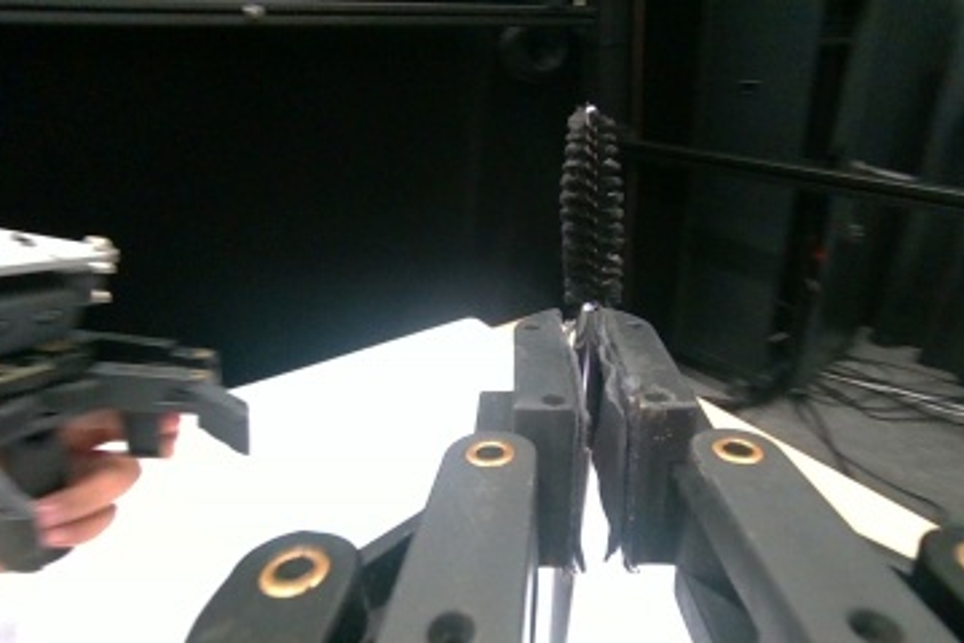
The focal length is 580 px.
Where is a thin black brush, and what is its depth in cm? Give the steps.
Position in the image: (593, 212)
Endpoints: (560, 206), (622, 206)
Apparent span = 622 − 560 = 62 px
Actual span ≈ 1.2 cm
Depth = focal length × actual span ÷ apparent span = 580 × 1.2 ÷ 62 = 11.2 cm
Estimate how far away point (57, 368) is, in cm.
25.5
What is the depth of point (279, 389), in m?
0.57
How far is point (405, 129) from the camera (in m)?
1.23
